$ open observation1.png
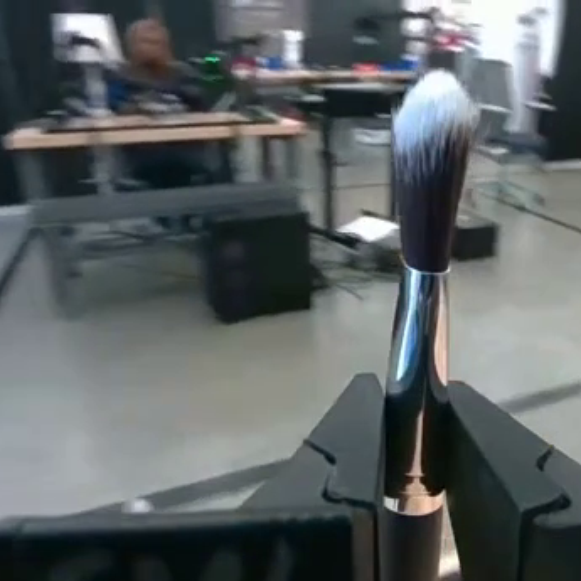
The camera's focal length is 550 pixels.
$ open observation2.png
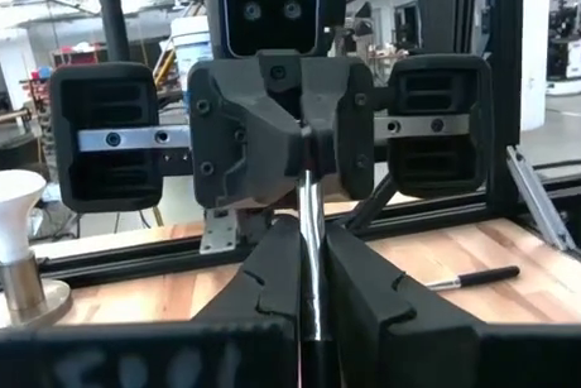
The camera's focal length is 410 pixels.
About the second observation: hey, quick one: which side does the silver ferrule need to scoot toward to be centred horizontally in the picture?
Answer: right
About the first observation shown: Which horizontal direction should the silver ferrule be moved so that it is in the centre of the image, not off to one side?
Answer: left
